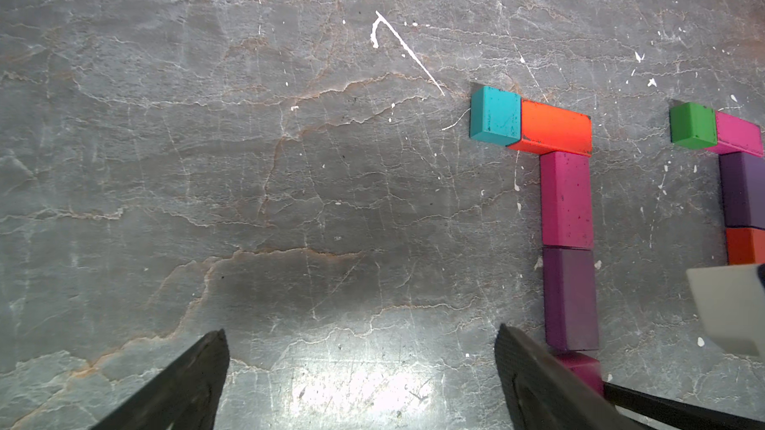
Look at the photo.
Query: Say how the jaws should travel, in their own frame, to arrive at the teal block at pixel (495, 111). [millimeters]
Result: right: 88 millimeters, then up: 48 millimeters, then forward: 125 millimeters
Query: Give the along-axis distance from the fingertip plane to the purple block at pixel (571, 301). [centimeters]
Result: 6.9 centimeters
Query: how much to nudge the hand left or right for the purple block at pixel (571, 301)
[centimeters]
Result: right: 13.5 centimeters
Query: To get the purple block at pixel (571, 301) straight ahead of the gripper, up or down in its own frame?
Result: down
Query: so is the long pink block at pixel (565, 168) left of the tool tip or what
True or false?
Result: false
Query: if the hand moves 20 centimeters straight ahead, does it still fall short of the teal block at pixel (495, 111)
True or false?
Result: false
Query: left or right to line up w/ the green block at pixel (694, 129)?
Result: right
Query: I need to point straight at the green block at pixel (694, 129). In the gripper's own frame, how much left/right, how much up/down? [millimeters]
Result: right: 275 millimeters, then up: 26 millimeters
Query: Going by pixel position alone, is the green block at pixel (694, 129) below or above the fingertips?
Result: above
